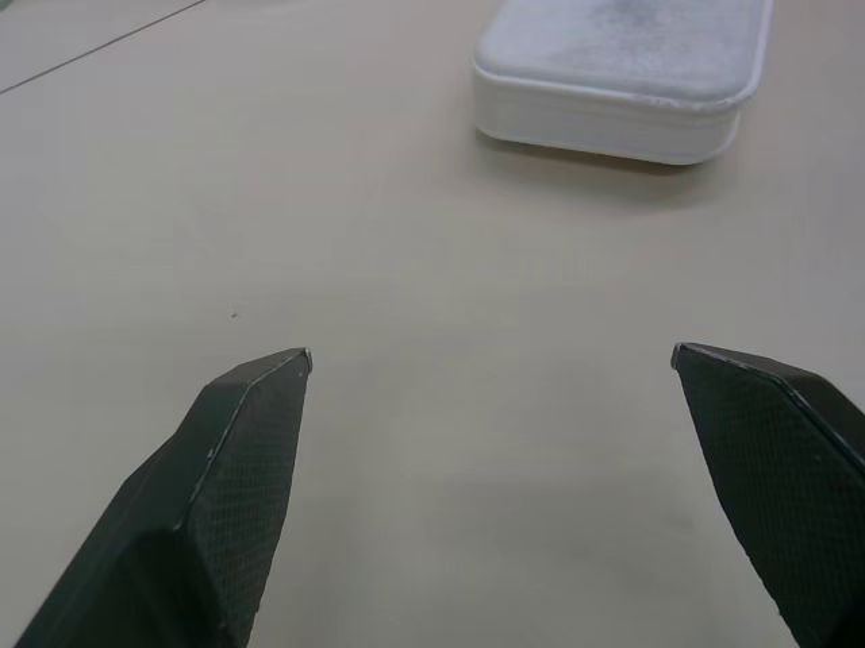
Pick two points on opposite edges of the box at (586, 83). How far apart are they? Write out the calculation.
Actual size ~ 7.8 cm
Opposite edges: (473, 83), (758, 83)
Size in pixels = 758 - 473 = 285 px
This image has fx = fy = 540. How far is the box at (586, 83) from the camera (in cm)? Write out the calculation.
Distance from the camera = focal length * actual size / size in pixels = 540 * 7.8 / 285 = 14.8 cm
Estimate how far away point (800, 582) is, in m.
0.067
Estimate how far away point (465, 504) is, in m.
0.107
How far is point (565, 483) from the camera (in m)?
0.105
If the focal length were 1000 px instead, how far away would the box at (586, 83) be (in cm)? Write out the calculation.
Distance from the camera = focal length * actual size / size in pixels = 1000 * 7.8 / 285 = 27.4 cm
